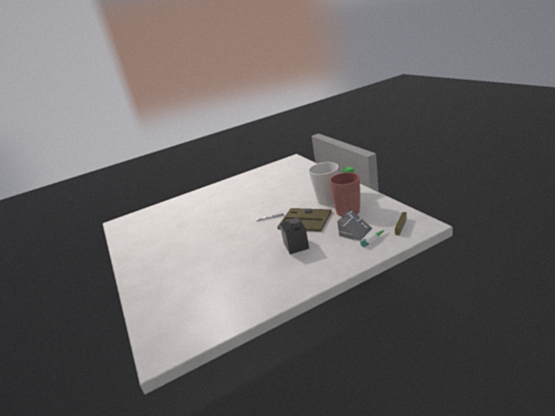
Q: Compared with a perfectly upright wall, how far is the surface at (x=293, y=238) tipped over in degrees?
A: 0
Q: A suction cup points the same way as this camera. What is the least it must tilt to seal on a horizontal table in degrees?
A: 63
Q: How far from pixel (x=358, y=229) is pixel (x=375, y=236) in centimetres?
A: 5.6
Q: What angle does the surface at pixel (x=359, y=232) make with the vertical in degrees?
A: 54
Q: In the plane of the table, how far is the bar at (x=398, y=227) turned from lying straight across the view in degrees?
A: 62
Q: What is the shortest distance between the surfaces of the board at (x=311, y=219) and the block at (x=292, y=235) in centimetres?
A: 3.2
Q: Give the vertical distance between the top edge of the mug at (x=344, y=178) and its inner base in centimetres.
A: 10.4
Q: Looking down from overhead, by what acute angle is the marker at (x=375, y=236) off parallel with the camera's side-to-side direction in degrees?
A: 37
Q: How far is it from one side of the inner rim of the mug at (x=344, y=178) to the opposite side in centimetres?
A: 7.5
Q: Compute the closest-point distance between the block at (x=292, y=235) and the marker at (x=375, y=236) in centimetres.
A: 12.9
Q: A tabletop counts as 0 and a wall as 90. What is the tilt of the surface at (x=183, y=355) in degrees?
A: 0
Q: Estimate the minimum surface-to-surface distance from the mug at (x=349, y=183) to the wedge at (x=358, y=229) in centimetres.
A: 3.2
